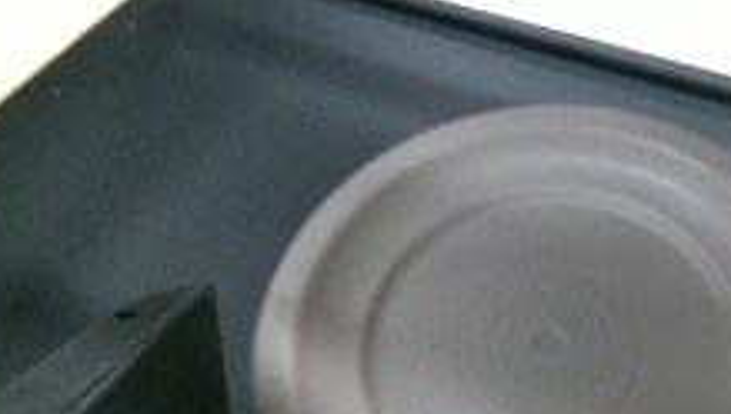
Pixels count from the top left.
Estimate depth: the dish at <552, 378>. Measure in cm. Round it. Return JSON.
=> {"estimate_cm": 9}
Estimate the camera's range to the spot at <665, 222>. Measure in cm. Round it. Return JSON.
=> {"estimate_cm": 10}
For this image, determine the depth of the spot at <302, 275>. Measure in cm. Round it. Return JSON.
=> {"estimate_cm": 11}
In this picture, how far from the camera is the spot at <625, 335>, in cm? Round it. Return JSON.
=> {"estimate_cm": 9}
